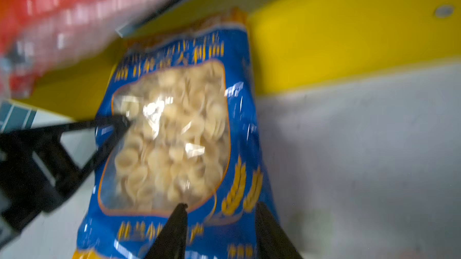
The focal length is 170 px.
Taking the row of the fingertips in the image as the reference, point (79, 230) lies below it.
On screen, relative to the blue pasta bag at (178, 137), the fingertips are lower.
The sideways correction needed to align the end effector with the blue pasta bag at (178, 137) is 0.035m to the left.
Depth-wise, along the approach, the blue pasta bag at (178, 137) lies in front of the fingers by 0.074m.
